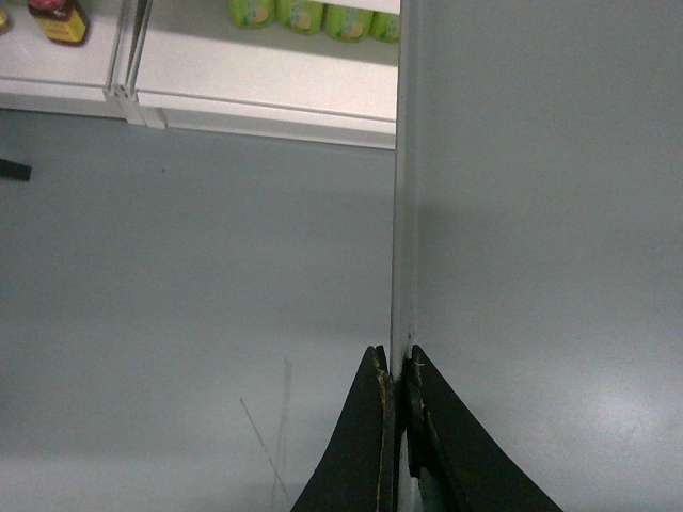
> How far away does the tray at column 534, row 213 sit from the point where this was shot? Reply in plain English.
In camera coordinates, the tray at column 534, row 213 has a depth of 120 mm.
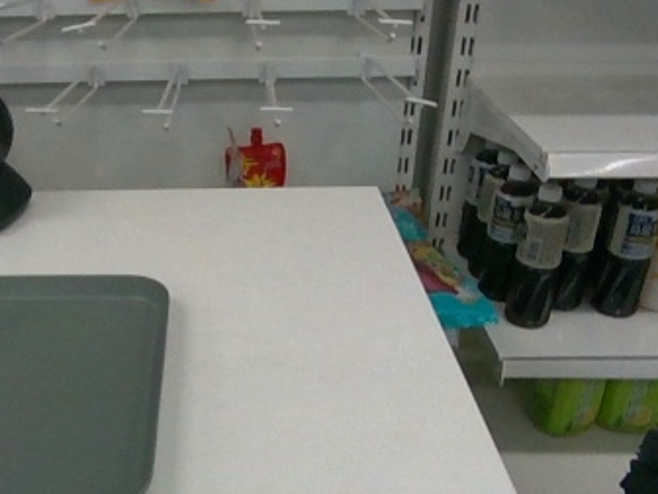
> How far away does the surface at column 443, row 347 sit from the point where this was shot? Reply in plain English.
In camera coordinates, the surface at column 443, row 347 has a depth of 576 mm.
